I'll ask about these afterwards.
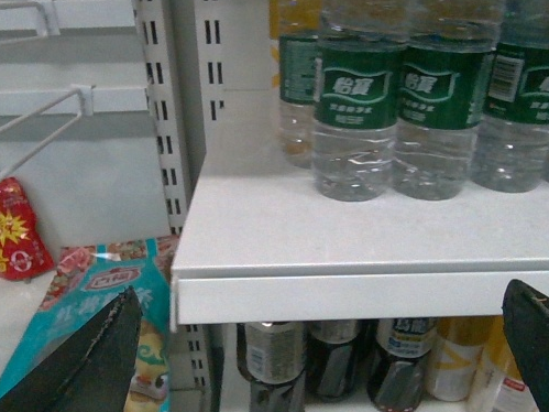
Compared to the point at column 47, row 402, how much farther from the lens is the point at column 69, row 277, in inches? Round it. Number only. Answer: 22
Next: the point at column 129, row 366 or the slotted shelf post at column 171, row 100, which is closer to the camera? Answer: point at column 129, row 366
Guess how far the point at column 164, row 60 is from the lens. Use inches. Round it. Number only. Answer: 22
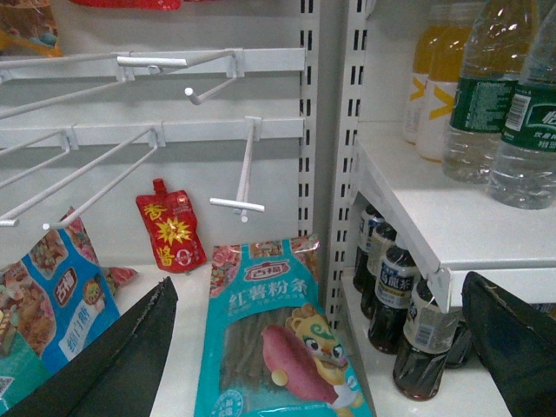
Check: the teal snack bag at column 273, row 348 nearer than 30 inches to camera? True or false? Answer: true
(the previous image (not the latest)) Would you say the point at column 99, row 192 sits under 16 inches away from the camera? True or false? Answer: false
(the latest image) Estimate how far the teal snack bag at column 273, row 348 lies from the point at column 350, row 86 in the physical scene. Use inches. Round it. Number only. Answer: 16
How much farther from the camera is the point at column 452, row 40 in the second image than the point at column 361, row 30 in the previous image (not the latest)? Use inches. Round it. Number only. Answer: 5
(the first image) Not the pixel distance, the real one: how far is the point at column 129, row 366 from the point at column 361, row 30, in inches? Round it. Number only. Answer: 10
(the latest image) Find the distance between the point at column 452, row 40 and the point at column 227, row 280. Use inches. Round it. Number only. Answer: 19
